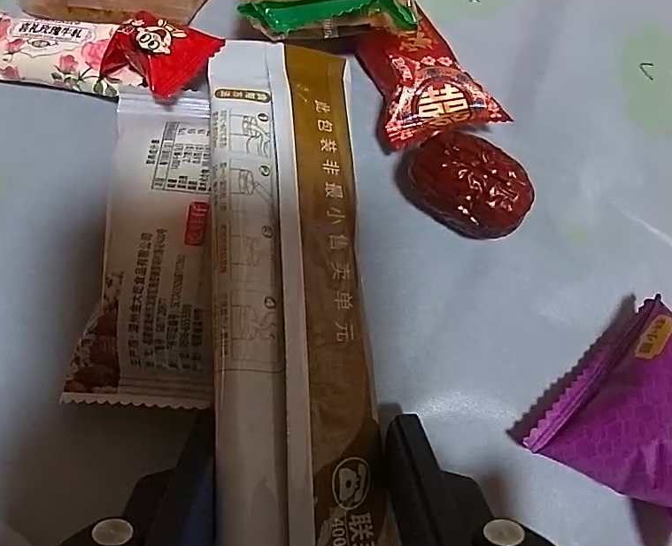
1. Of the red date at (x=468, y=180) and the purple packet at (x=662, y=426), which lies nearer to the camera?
the purple packet
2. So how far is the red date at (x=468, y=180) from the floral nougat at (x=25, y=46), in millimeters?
150 mm
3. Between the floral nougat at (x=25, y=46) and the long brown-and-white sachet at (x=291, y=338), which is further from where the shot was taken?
the floral nougat
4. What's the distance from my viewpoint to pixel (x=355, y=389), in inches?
4.5 in
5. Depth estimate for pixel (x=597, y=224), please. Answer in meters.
0.150 m
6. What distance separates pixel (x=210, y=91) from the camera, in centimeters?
14.4 cm
